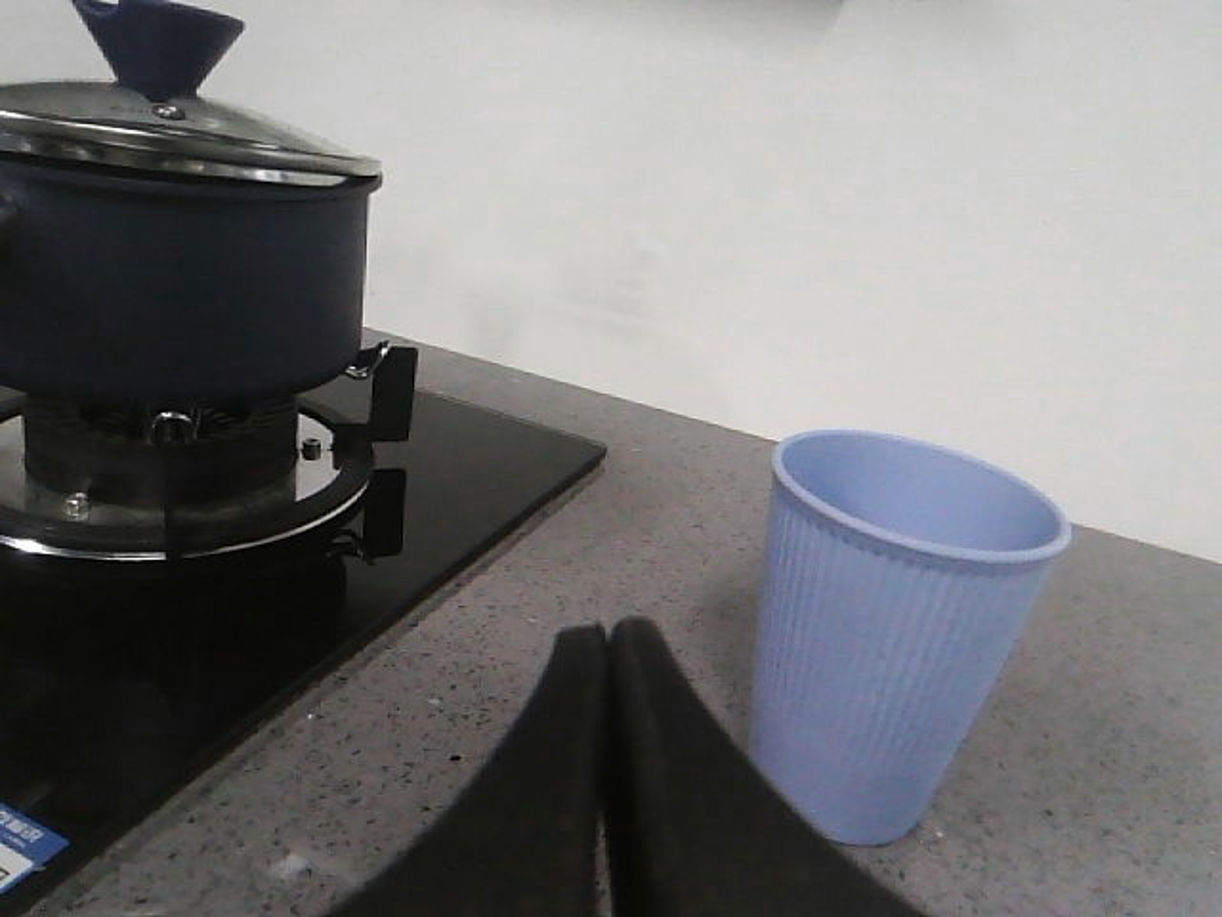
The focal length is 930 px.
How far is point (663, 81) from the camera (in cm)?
57.5
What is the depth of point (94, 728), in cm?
27.9
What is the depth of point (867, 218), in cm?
55.1
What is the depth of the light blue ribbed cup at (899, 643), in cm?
25.5
